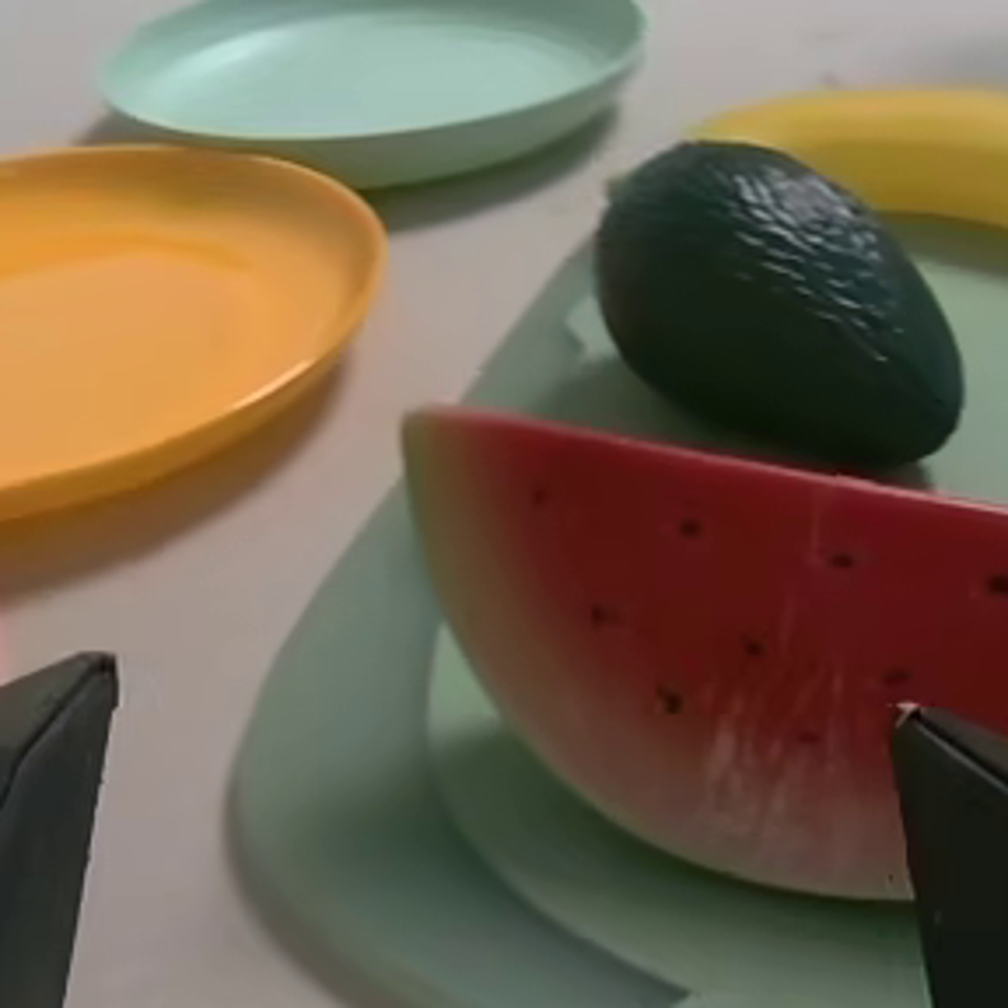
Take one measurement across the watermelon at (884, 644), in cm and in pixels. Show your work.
Actual size: about 5.9 cm
Endpoints: (840, 892), (912, 489)
Apparent size = sqrt((912 - 840)^2 + (892 - 489)^2) = 409 px
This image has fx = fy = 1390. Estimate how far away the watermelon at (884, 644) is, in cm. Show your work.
Distance from the camera = focal length * actual size / apparent size = 1390 * 5.9 / 409 = 20.1 cm
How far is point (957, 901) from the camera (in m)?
0.11
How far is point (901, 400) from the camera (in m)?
0.28
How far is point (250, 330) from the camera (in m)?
0.38
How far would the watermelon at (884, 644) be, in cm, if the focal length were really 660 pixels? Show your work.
Distance from the camera = focal length * actual size / apparent size = 660 * 5.9 / 409 = 9.5 cm
